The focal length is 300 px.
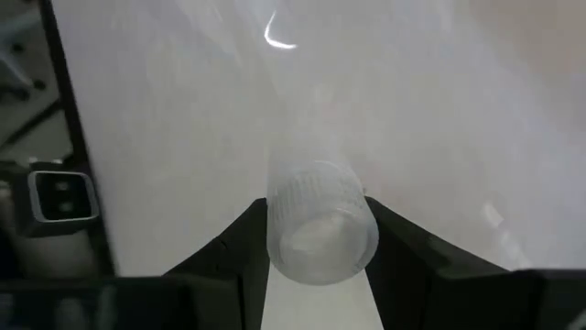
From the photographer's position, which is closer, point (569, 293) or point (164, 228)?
point (569, 293)

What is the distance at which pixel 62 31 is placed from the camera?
0.33 m

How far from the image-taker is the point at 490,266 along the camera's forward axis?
6.2 cm

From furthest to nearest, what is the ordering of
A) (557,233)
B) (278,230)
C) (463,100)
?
(463,100) > (557,233) > (278,230)

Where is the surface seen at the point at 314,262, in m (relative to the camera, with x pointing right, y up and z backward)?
(0.006, -0.028, -0.085)

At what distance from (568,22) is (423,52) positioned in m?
0.07

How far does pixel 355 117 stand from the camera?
19.7cm

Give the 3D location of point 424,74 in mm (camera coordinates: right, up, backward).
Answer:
(83, 55, -186)

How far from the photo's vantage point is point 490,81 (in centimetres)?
17.1

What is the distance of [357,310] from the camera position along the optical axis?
6.99 inches

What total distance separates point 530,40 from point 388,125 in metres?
0.09

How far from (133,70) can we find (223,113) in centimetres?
11.5

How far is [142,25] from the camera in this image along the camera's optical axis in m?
0.28

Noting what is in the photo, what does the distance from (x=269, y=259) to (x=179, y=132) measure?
192 mm

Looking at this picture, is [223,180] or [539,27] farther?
[223,180]

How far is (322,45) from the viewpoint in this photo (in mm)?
214

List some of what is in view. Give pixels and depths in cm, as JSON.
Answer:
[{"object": "white-capped medicine bottle", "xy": [319, 223], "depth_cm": 8.1}]

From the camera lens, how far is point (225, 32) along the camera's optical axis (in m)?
0.25
